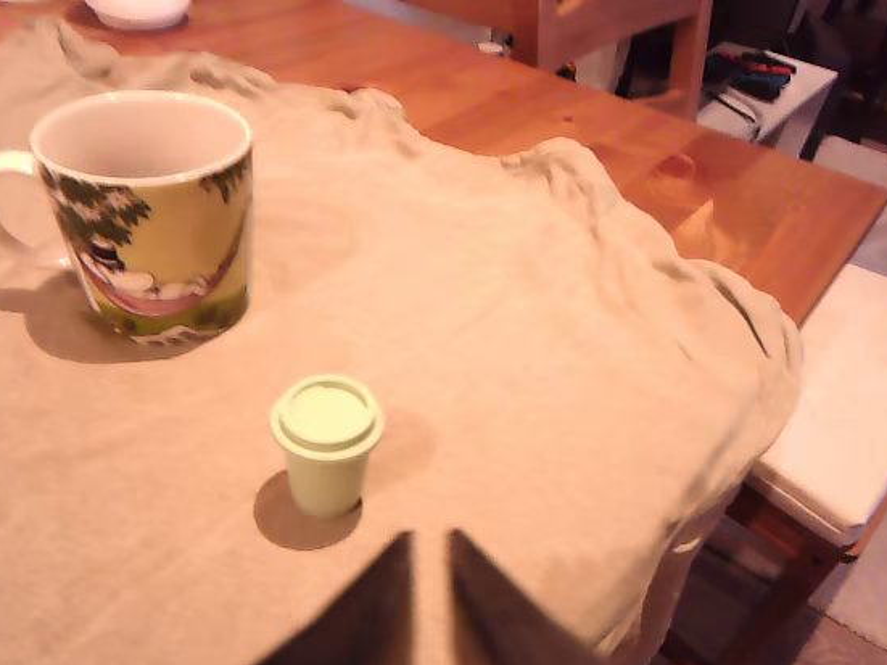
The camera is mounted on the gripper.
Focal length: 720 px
The estimate for the length of the mug @ 155,210 is 0.106m.
The mug @ 155,210 lies at a distance from the pale green capsule @ 325,441 of about 0.111m.
When the mug @ 155,210 and the pale green capsule @ 325,441 are compared by camera distance, the farther is the mug.
